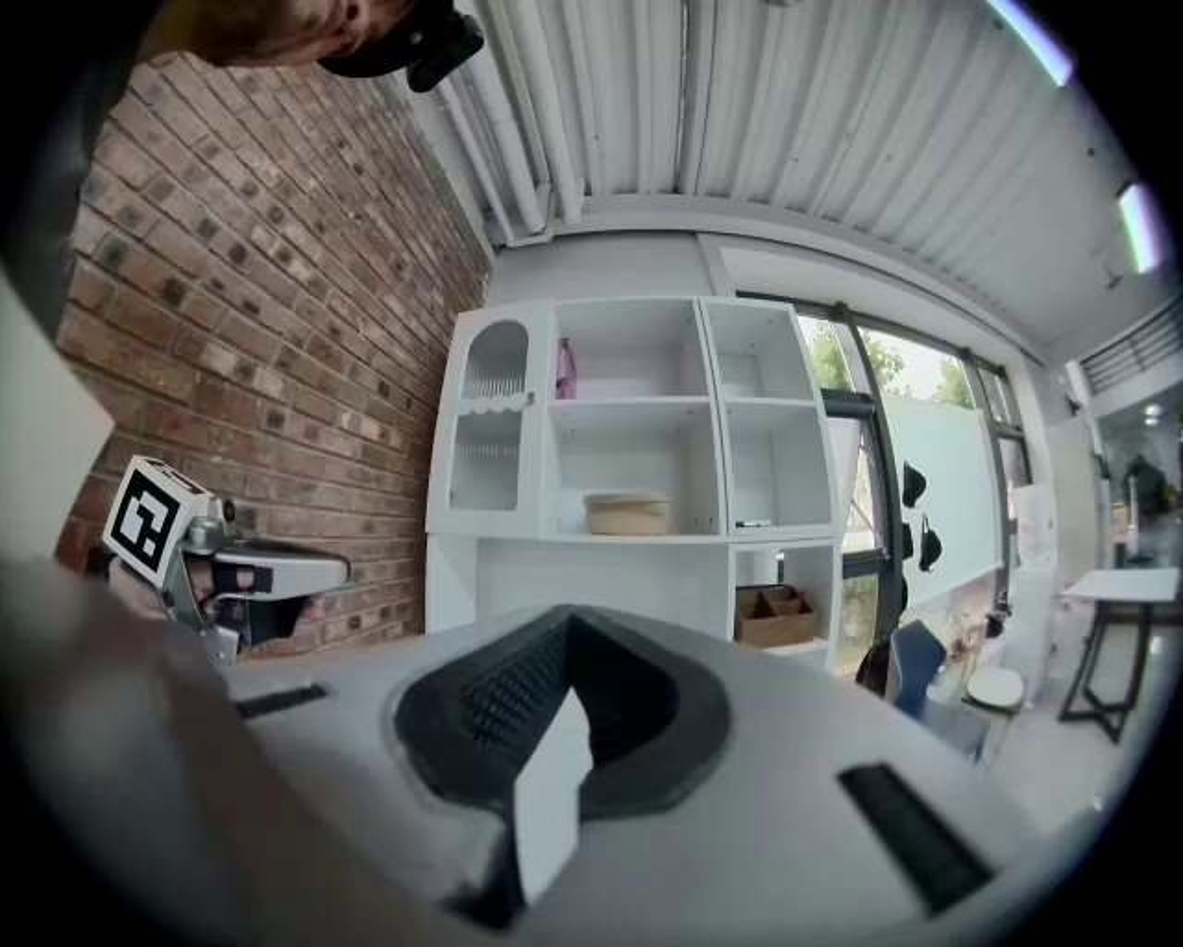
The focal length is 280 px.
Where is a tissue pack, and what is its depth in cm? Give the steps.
Pixel: (631, 513)
Endpoints: (585, 514), (670, 514)
Apparent span = 670 - 585 = 85 px
Real span ~ 20.1 cm
Depth = focal length * real span / apparent span = 280 * 20.1 / 85 = 66.2 cm
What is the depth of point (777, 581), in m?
0.778
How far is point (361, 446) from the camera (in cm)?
55.3
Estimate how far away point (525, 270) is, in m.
1.158
